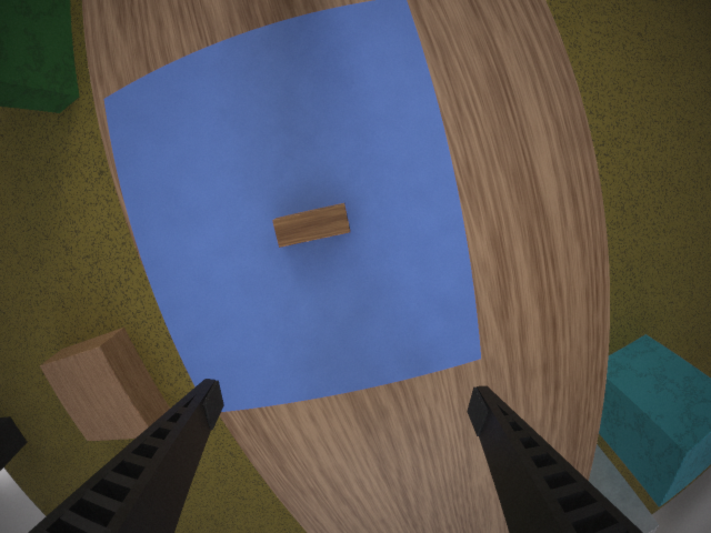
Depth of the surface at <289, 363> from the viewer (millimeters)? 460mm
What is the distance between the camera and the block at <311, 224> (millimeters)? 384mm
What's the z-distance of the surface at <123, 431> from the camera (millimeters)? 1230mm
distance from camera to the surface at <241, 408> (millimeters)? 481mm
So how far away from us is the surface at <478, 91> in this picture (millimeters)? 371mm
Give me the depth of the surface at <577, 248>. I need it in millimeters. 428mm
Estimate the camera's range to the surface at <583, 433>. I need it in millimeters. 533mm
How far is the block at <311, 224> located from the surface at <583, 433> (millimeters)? 678mm
